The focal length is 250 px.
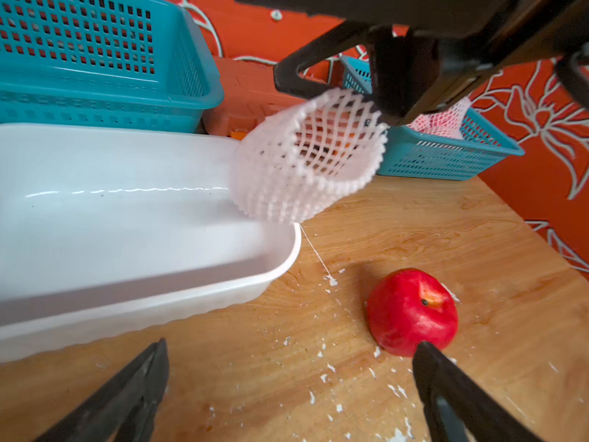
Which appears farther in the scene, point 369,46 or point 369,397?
point 369,397

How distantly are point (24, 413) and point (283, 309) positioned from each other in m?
0.177

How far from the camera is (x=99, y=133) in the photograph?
0.210m

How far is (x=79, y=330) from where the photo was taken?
0.494 ft

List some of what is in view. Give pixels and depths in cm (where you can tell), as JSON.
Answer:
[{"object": "white foam net", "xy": [307, 160]}, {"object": "apple", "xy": [413, 312], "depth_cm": 21.3}]

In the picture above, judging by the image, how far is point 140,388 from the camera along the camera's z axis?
0.265 feet

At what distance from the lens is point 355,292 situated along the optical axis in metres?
0.281

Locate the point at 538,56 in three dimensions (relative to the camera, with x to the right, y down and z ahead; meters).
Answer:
(0.105, -0.066, 0.105)

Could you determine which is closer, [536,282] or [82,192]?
[82,192]

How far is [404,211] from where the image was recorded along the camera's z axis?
41.4 cm

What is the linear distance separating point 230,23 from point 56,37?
0.237 metres

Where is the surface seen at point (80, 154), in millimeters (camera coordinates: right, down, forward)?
(-189, -55, 215)

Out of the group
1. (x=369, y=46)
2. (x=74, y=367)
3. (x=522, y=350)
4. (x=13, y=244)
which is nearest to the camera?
(x=369, y=46)

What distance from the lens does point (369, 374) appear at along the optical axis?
0.754 ft

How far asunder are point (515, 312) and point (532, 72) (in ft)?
1.861

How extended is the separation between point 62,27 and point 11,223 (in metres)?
0.263

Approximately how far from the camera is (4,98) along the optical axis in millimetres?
172

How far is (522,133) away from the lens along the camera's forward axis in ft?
1.997
